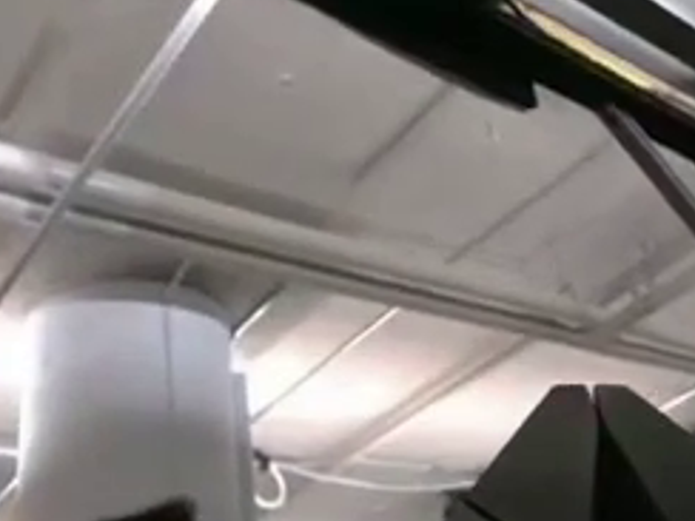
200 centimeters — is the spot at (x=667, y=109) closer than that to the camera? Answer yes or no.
yes
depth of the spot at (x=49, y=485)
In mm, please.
2977 millimeters.
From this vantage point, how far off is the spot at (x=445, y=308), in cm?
I'd estimate 344.7 centimeters.
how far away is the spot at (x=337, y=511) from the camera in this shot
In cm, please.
Its depth is about 540.2 centimeters.
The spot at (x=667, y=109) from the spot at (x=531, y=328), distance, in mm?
Approximately 2848 millimeters.
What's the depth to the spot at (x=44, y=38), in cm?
228.8 centimeters or so.
